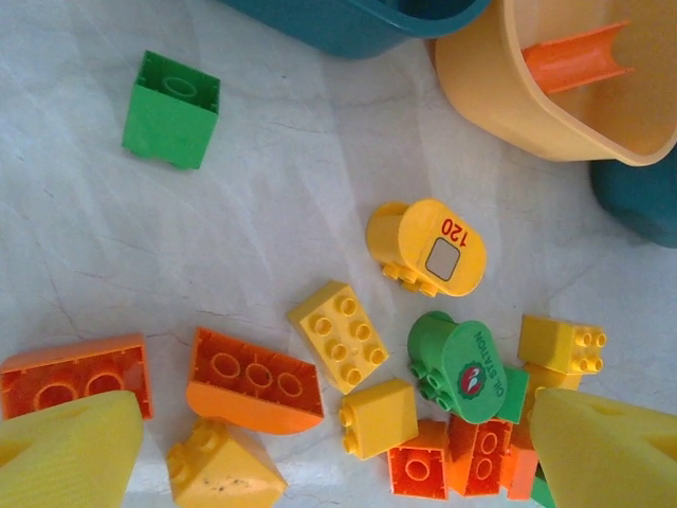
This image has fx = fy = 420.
If the arm was aimed at the red-orange sloped brick near (254,382) but stopped at the sticker near (471,380), on which side of its target did it miss, right or left? -> right
Trimming the picture from its left side, which would disappear sooner: the red-orange sloped brick near (254,382) or the small yellow block near (379,417)? -> the red-orange sloped brick
If the sticker near (471,380) got shoved away from the yellow six-stud brick near (341,334), would it move to the right from the camera's view? -> yes
Turn the image a quarter turn counterclockwise. Which of the small yellow block near (379,417) or the yellow six-stud brick near (341,334) would then be further left? -> the yellow six-stud brick
